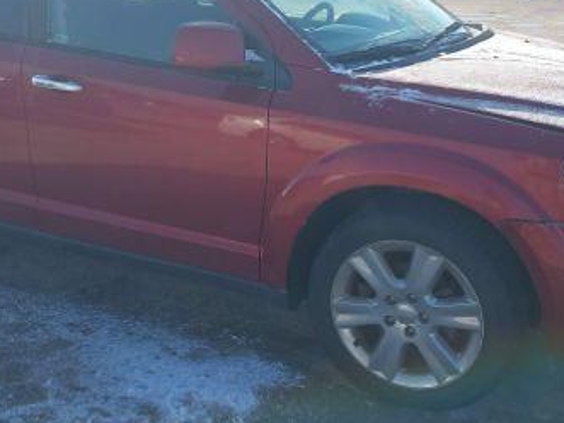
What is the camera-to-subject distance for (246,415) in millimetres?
3269

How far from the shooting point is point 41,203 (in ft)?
12.9

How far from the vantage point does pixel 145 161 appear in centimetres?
356

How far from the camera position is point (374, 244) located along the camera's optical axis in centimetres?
317

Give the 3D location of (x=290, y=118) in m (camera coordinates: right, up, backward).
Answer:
(0.03, 0.34, -3.21)

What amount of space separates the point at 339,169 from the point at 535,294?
80 centimetres

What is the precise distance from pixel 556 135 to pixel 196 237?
146 centimetres

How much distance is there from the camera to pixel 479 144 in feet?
9.64

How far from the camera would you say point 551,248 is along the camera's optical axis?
2.89 m

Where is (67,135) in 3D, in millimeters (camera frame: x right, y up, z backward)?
(-922, 326, -3725)

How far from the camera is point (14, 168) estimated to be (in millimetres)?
3949

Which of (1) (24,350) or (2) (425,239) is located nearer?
(2) (425,239)

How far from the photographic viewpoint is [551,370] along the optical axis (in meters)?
3.62

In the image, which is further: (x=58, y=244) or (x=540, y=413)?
(x=58, y=244)

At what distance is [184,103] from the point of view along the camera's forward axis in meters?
3.40

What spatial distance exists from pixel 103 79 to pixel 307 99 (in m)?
0.92

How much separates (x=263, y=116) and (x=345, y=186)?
0.41 metres

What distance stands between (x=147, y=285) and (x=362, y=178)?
5.64ft

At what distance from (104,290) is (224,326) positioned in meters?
0.75

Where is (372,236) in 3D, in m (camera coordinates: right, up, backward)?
(0.32, -0.09, -3.15)

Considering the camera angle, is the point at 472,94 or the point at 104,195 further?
the point at 104,195
